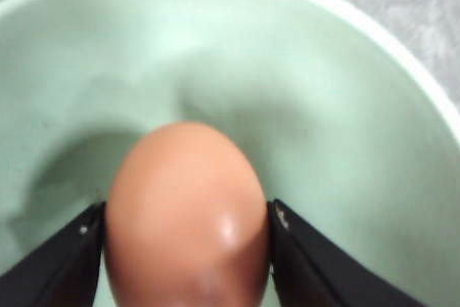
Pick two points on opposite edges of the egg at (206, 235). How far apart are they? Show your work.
Real span ≈ 3.9 cm
Endpoints: (105, 235), (268, 235)
Span in the image = 268 - 105 = 163 px
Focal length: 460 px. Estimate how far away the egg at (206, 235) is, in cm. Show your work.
Distance from the camera = focal length * real span / span in the image = 460 * 3.9 / 163 = 11.0 cm
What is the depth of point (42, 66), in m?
0.114
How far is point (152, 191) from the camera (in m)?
0.105
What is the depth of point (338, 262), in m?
0.092
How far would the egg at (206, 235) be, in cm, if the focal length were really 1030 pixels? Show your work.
Distance from the camera = focal length * real span / span in the image = 1030 * 3.9 / 163 = 24.6 cm
